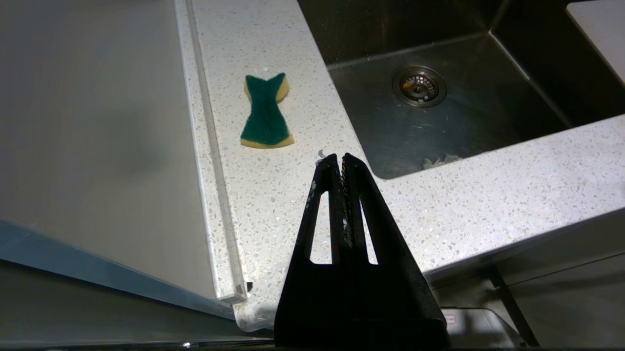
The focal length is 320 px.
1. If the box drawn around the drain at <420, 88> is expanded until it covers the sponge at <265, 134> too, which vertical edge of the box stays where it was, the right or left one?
Right.
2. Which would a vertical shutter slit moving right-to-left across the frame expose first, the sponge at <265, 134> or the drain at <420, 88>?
The drain.
